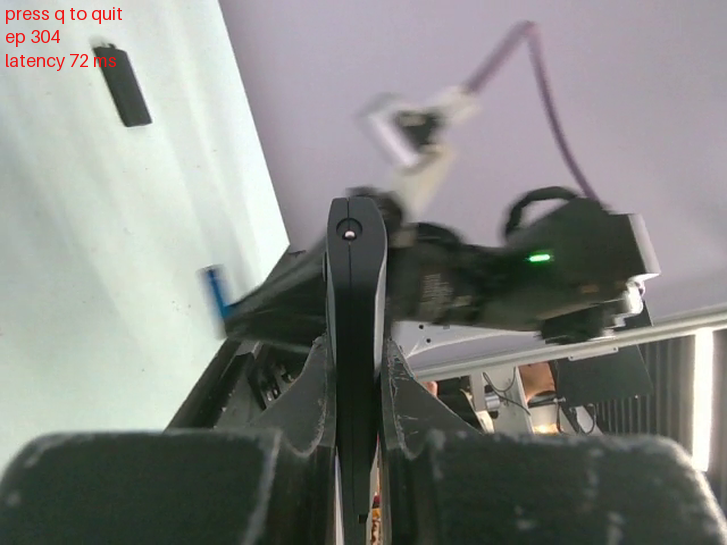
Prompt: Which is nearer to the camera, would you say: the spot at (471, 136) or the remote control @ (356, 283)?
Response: The remote control @ (356, 283)

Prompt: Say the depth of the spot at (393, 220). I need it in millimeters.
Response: Roughly 250 mm

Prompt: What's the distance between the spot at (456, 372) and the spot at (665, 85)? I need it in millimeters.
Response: Roughly 621 mm

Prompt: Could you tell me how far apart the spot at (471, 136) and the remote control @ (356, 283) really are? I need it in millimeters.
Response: Roughly 730 mm

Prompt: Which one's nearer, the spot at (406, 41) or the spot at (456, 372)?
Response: The spot at (406, 41)

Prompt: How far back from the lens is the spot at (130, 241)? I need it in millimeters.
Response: Roughly 310 mm

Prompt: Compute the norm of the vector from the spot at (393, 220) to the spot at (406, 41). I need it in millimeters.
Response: Roughly 571 mm

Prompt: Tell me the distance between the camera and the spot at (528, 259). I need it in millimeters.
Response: Roughly 247 mm

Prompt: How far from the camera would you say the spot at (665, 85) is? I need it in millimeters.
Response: Roughly 721 mm

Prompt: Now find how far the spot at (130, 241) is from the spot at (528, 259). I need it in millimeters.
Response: Roughly 265 mm

